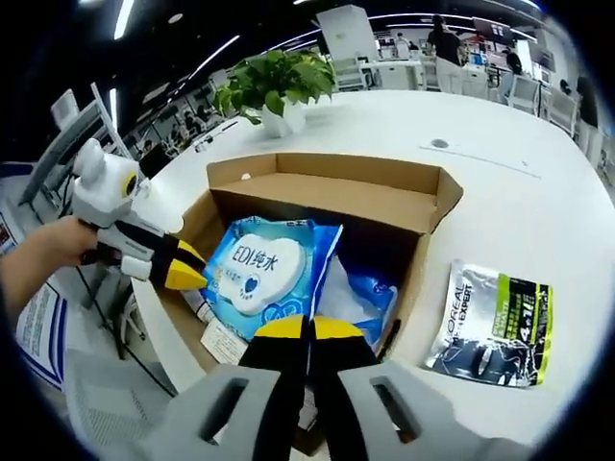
Query: need distance the open box at pixel (317, 206) to point (270, 195)
(Unit: centimeters)
Result: That's roughly 7 cm.
Query: When you look at this picture and think about how far things are from the camera, which would you say is nearer, point (431, 137) or the open box at pixel (317, 206)?
Result: The open box at pixel (317, 206) is closer to the camera.
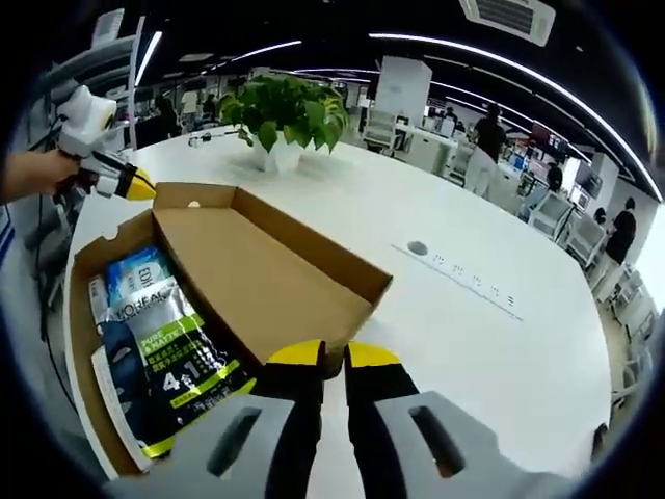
Query: need distance point (203, 84) to point (448, 94)
(Unit: centimeters)
Result: That's roughly 660 cm.
Query: When you look at this picture and think about how far things are from the camera, which would you say is nearer, point (255, 224) or point (399, 214)?
Result: Point (255, 224) is closer to the camera.
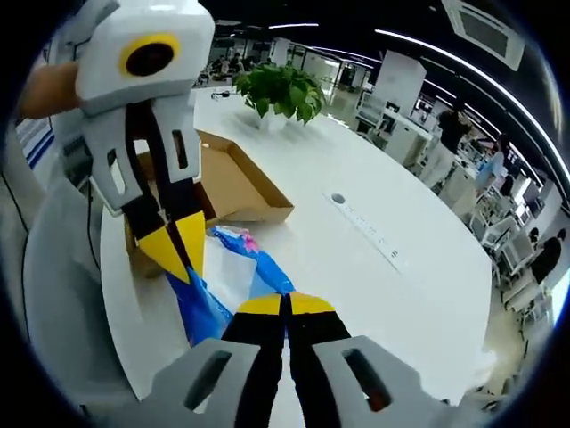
Query: need distance the open cardboard shoe box at pixel (233, 183) to point (326, 82)
(Unit: centimeters)
Result: That's roughly 645 cm.
Query: When you look at this picture and think about how far things are from the camera, which would you say is nearer, point (326, 82) or point (239, 186)?
Result: Point (239, 186) is closer to the camera.
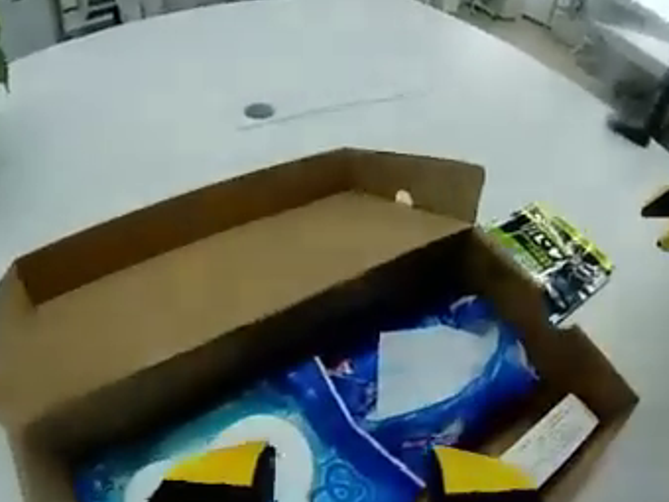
Query: need distance the open cardboard shoe box at pixel (107, 335) to point (555, 276)
(Unit: centimeters)
Result: That's roughly 36 cm.
Query: When you look at this picture and think about how far things are from the camera, which would you say is nearer, the open cardboard shoe box at pixel (107, 335) or point (555, 276)?
Result: The open cardboard shoe box at pixel (107, 335) is closer to the camera.
